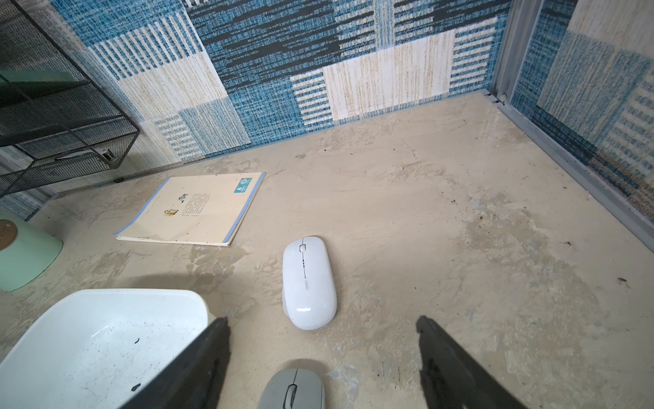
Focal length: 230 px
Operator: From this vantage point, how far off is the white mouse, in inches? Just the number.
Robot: 10.4
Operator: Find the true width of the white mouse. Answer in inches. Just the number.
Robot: 2.3
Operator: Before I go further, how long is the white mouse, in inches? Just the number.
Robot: 4.2
